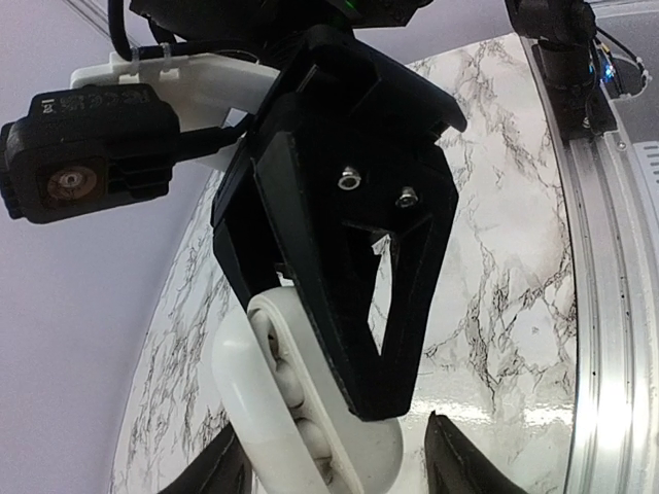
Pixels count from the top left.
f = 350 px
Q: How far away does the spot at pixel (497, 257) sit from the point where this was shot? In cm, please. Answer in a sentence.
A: The estimated depth of the spot at pixel (497, 257) from the camera is 30.0 centimetres.
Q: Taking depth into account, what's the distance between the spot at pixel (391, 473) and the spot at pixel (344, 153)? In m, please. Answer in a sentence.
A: The straight-line distance between the spot at pixel (391, 473) and the spot at pixel (344, 153) is 0.087 metres.
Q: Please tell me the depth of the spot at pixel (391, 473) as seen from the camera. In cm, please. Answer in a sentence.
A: In camera coordinates, the spot at pixel (391, 473) has a depth of 7.9 centimetres.
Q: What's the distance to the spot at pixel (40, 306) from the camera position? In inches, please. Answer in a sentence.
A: The range from the camera to the spot at pixel (40, 306) is 18.8 inches.
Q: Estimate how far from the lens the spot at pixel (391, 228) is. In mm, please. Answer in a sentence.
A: Measured from the camera, the spot at pixel (391, 228) is 107 millimetres away.
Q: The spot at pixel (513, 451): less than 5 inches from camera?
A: No
